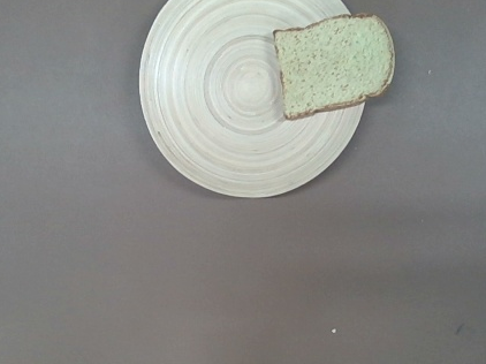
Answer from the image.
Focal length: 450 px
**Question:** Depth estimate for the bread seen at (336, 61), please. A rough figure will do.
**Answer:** About 0.57 m

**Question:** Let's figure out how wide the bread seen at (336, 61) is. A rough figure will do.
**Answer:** About 0.14 m

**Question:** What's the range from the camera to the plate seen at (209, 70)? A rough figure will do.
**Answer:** About 0.62 m

